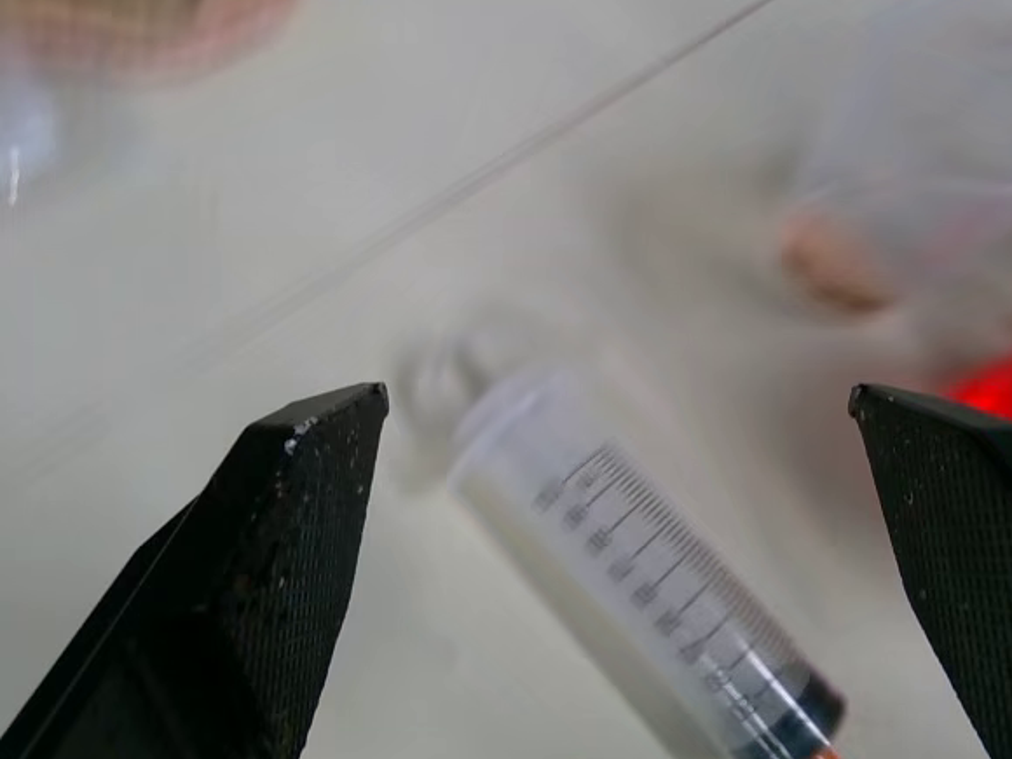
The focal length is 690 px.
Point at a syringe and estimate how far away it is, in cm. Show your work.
Position in the image: (630, 576)
Edge pixels: (586, 642), (705, 545)
Span in the image = sqrt((705 - 586)^2 + (642 - 545)^2) = 154 px
True span: about 4.8 cm
Depth = focal length * true span / span in the image = 690 * 4.8 / 154 = 21.5 cm
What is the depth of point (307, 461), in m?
0.073
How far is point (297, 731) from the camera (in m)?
0.071
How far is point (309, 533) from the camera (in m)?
0.073
